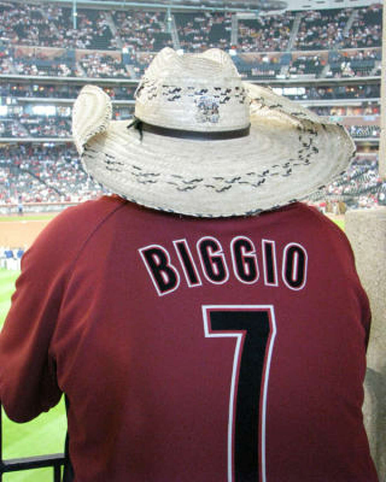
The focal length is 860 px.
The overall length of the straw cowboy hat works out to 1.4 feet.
